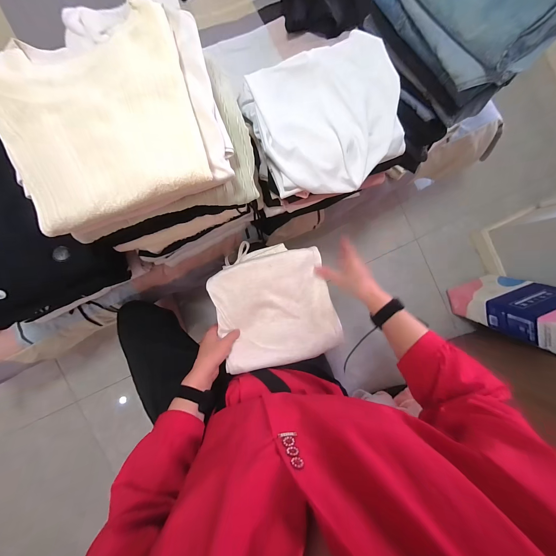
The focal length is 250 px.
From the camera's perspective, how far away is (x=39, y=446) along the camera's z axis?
1.129 metres

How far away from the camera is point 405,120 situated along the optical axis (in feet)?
1.855

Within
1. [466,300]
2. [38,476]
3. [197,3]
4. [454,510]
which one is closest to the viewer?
[454,510]

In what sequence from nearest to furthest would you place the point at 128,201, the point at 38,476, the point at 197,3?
1. the point at 128,201
2. the point at 197,3
3. the point at 38,476

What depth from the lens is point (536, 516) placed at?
0.531 feet

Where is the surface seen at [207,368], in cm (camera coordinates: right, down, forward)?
(-12.8, 16.5, 45.4)

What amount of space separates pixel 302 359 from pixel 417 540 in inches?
13.69

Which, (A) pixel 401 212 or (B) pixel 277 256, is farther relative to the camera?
(A) pixel 401 212

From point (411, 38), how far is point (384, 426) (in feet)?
2.066

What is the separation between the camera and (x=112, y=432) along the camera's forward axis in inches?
42.01

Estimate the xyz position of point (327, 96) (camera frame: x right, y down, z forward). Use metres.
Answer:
(0.085, -0.313, 0.431)

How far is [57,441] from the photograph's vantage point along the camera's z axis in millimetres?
1169

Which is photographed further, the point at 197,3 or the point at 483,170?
the point at 483,170

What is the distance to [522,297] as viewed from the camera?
2.954ft

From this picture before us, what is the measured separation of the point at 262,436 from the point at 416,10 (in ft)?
2.237

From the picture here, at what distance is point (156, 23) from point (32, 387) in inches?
53.17

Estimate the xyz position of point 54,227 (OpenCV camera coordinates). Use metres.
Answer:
(-0.272, -0.061, 0.303)

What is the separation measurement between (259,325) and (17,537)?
167.1 centimetres

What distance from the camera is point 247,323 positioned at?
21.19 inches

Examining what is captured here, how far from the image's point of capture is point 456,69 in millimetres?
414

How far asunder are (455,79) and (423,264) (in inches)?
34.49

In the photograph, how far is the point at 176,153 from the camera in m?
0.305

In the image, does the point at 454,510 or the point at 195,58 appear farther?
the point at 195,58
